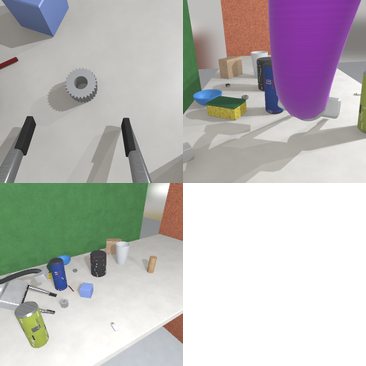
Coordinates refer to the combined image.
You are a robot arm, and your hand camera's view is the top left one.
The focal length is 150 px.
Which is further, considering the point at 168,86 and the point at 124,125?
the point at 168,86

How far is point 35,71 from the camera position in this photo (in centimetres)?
15.7

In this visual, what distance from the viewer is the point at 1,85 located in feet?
0.509

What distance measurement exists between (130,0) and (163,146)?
0.163m

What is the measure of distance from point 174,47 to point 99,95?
9.4cm

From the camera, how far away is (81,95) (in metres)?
0.126

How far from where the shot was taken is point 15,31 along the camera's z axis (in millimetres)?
172

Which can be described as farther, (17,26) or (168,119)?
(17,26)

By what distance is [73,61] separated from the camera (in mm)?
158

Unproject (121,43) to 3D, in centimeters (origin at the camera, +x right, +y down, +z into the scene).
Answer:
(3.3, -5.2, 16.0)

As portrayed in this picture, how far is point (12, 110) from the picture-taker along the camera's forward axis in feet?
0.484

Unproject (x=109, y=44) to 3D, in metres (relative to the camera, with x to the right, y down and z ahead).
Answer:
(0.019, -0.051, 0.160)

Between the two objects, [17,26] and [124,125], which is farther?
[17,26]

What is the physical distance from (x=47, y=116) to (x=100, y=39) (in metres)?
0.098

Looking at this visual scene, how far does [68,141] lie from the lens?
0.449 feet

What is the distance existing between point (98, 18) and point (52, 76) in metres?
0.085

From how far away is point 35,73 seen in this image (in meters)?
0.156

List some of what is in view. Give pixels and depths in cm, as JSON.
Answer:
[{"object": "gear", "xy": [79, 80], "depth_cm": 13.9}, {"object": "cube", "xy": [38, 14], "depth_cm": 13.5}]
